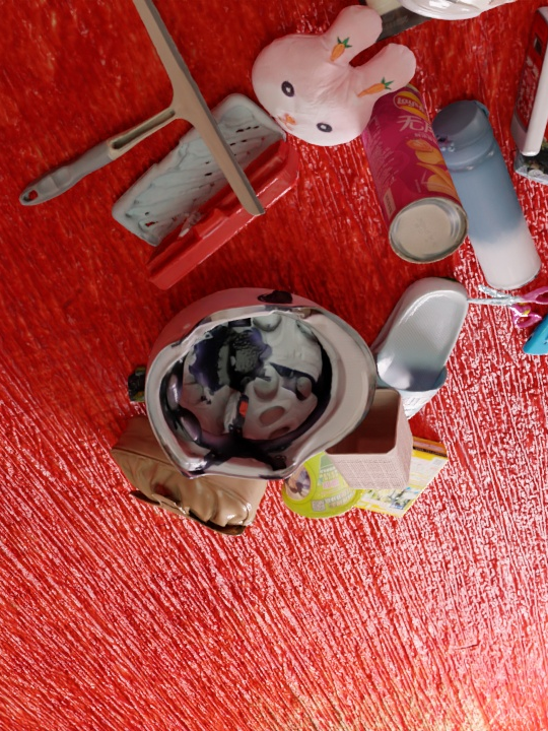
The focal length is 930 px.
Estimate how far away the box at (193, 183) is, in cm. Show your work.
Edges: (145, 242), (278, 125)
True span parallel to the image plane ≈ 18.1 cm
Span in the image = √((278 - 145)² + (242 - 125)²) = 177 px
Distance from the camera = focal length × true span / span in the image = 930 × 18.1 / 177 = 95.1 cm
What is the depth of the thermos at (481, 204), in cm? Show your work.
Edges: (451, 102), (519, 288)
True span parallel to the image plane ≈ 20.9 cm
Span in the image = √((519 - 451)² + (288 - 102)²) = 198 px
Distance from the camera = focal length × true span / span in the image = 930 × 20.9 / 198 = 98.2 cm
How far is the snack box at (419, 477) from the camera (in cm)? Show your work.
Edges: (440, 443), (375, 512)
True span parallel to the image plane ≈ 13.4 cm
Span in the image = √((440 - 375)² + (512 - 443)²) = 95 px
Distance from the camera = focal length × true span / span in the image = 930 × 13.4 / 95 = 131.2 cm
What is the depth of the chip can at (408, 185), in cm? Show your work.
Edges: (379, 98), (440, 260)
True span parallel to the image plane ≈ 16.1 cm
Span in the image = √((440 - 379)² + (260 - 98)²) = 173 px
Distance from the camera = focal length × true span / span in the image = 930 × 16.1 / 173 = 86.5 cm
